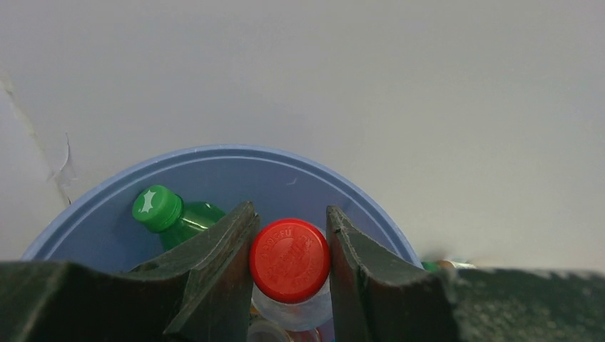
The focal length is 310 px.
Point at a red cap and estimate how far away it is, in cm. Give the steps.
Pixel: (290, 249)
Opposite edges: (290, 219), (290, 303)
Apparent span = 303 - 219 = 84 px
Physical span ~ 2.8 cm
Distance = focal length * physical span / apparent span = 310 * 2.8 / 84 = 10.3 cm
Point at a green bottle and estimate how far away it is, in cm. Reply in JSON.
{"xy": [173, 219], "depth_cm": 20.9}
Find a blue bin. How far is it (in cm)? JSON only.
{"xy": [225, 174], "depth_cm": 24.7}
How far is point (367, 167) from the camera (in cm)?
36.0
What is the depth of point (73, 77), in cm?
27.5
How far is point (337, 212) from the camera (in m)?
0.126
